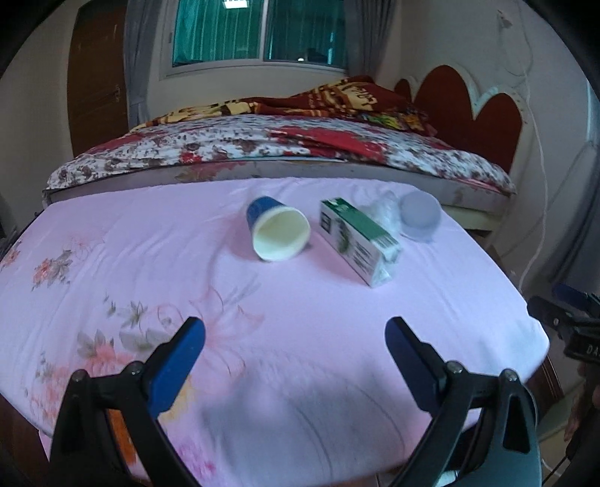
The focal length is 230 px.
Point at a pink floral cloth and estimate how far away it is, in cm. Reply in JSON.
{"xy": [300, 318], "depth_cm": 22.6}
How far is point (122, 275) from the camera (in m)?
0.247
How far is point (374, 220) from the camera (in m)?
0.298
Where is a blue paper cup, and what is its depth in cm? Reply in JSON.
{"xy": [279, 233], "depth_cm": 29.1}
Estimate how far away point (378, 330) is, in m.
0.216
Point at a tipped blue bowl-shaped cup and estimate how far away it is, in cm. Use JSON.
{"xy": [419, 215], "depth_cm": 34.8}
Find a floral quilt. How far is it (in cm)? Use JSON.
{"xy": [281, 146], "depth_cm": 53.4}
